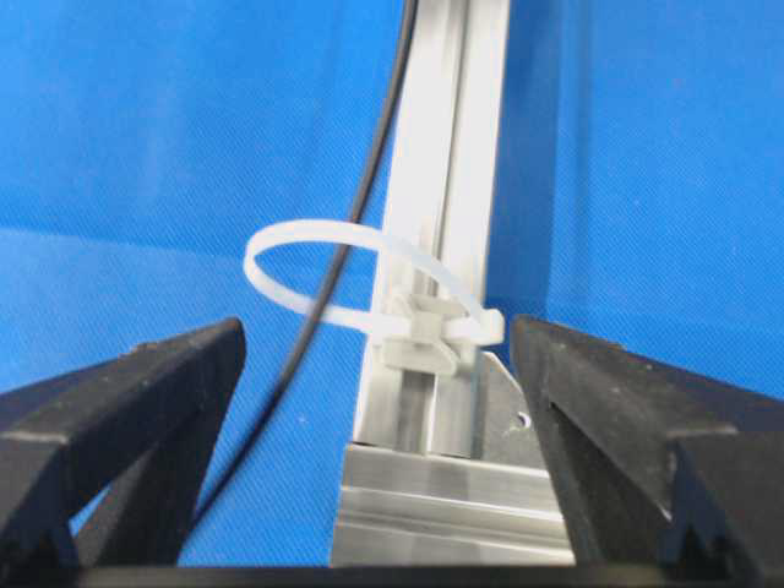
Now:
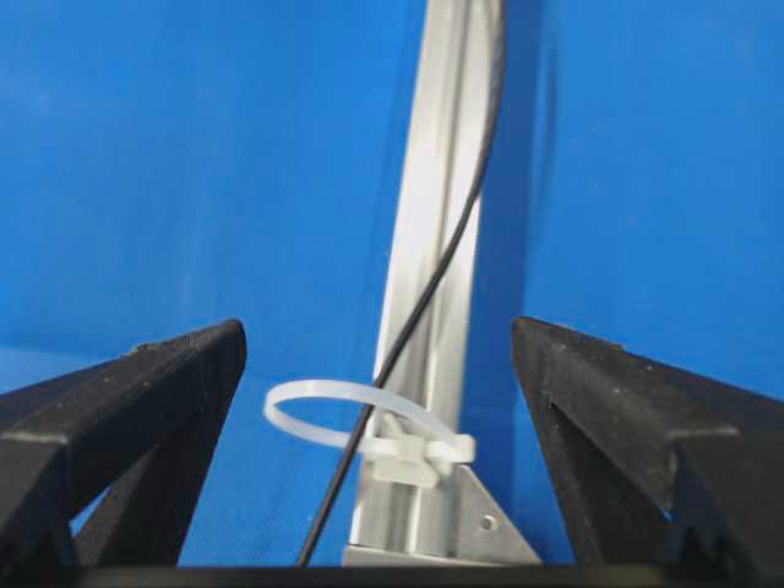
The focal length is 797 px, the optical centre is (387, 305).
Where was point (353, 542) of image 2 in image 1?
[356, 439]
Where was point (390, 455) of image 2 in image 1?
[400, 336]
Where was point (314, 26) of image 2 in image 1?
out of view
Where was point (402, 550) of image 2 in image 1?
[415, 451]
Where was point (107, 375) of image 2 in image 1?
on the gripper
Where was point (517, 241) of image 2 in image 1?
[551, 105]
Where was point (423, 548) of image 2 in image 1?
[441, 448]
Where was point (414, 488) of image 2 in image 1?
[430, 376]
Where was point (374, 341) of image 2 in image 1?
[380, 216]
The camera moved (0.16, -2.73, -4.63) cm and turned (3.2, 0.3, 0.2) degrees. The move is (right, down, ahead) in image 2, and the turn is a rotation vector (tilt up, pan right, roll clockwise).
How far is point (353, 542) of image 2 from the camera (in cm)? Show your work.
Match in image 1: (356, 439)
Lens distortion: small
With the camera's turn undone = (356, 439) rotated by (-3.2, -0.3, -0.2) degrees = (352, 485)
Disparity in y = 485 - 542 = -57 px
Pixels from centre = 485 - 305 = 180 px
Depth = (focal length × move down - pixels from centre × move ahead) / disparity = (797 × (-2.73) - 180 × (-4.63)) / (-57) = (-2175.81 - (-833.4)) / (-57) = -1342.41 / (-57) = 23.6 cm
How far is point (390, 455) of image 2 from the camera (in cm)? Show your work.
Match in image 1: (400, 336)
Lens distortion: small
With the camera's turn undone = (400, 336) rotated by (-3.2, -0.3, -0.2) degrees = (396, 381)
Disparity in y = 381 - 455 = -74 px
Pixels from centre = 381 - 305 = 76 px
Depth = (focal length × move down - pixels from centre × move ahead) / disparity = (797 × (-2.73) - 76 × (-4.63)) / (-74) = (-2175.81 - (-351.88)) / (-74) = -1823.93 / (-74) = 24.6 cm
